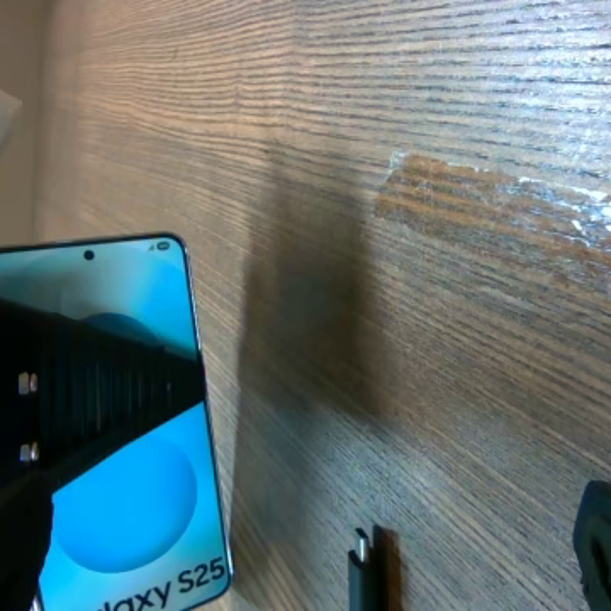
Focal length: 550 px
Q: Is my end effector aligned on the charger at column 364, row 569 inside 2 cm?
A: no
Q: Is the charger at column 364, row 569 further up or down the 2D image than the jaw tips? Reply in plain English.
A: In the 2D image, the charger at column 364, row 569 appears further down.
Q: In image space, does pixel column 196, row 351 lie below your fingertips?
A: No.
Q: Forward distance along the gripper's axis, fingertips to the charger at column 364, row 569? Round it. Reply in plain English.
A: In the gripper's forward direction, the gap from the tips to the charger at column 364, row 569 measures 3 cm.
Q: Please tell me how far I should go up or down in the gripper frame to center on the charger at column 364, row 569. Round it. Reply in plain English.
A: The up/down move of the end effector in its own frame that lines it up with the charger at column 364, row 569 is 5 cm down.
